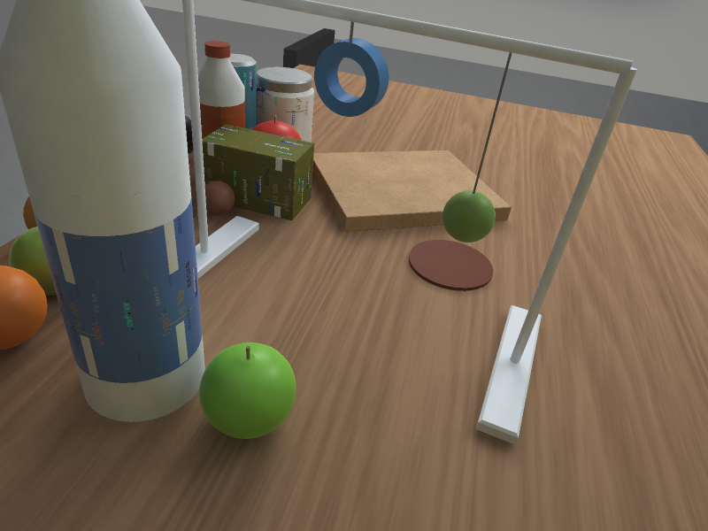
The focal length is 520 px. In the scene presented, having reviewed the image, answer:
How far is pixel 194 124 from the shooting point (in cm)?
45.1

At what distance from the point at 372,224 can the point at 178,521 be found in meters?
0.389

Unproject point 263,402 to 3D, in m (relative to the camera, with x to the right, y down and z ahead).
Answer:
(-0.059, 0.088, 0.335)

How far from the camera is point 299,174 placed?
60.4cm

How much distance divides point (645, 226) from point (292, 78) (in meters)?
0.533

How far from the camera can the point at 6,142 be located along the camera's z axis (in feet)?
7.485

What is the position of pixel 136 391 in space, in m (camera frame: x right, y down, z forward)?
(-0.147, 0.086, 0.351)

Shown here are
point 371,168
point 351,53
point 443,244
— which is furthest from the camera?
point 371,168

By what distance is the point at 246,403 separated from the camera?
331mm

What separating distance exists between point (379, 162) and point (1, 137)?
2299 millimetres

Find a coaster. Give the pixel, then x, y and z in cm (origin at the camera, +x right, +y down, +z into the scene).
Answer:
[450,265], at (10.7, 0.0, 57.2)

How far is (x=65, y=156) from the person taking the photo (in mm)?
254

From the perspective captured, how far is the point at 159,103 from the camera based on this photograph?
0.864ft

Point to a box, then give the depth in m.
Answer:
(260, 169), 0.596 m

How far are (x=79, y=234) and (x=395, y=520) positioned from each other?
0.835ft

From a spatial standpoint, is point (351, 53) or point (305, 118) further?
point (305, 118)

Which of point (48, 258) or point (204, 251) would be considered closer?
point (48, 258)

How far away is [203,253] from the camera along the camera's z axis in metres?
0.526

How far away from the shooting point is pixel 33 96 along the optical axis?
0.238m
